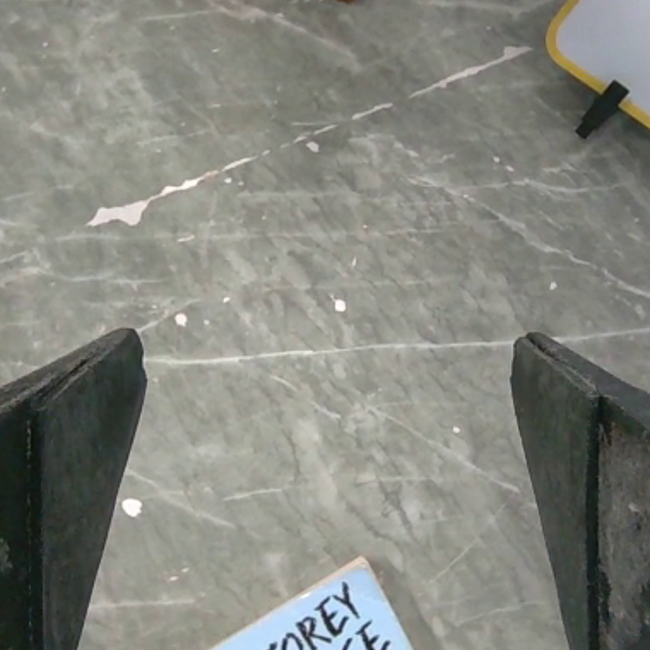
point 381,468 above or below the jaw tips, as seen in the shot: below
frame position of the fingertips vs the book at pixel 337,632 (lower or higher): higher
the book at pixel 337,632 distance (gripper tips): 23 centimetres
